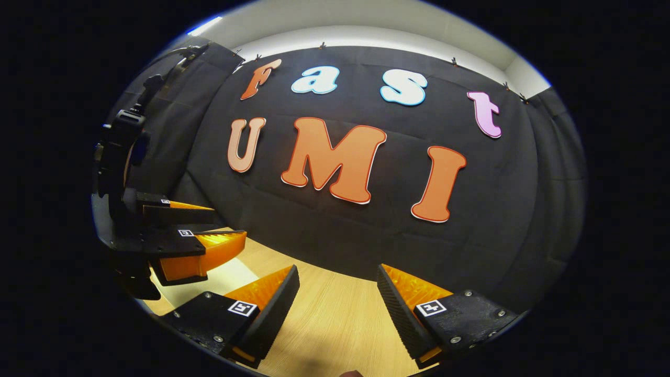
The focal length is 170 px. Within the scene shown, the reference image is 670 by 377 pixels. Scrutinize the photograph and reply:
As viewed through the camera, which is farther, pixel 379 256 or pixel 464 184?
pixel 379 256

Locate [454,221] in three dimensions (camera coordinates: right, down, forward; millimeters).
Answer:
(424, 118, 494)

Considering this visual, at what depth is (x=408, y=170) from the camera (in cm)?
52.5

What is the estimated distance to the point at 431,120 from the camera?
19.27 inches

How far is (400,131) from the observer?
1.710ft

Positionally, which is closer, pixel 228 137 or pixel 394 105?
pixel 394 105

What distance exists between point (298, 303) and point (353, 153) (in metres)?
0.595

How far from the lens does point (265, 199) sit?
2.212 feet

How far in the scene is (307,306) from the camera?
40.3 cm

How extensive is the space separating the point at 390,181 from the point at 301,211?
0.355 m

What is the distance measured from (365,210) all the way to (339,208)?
9.0 centimetres

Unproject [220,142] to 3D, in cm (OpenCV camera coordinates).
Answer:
(-65.5, -32.4, 72.8)

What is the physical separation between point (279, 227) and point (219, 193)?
438 mm

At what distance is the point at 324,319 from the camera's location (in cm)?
35.6

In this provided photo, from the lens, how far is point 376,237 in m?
0.575

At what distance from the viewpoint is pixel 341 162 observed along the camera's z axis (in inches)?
22.55

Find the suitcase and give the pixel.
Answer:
(230, 272)

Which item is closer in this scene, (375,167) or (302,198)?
(375,167)
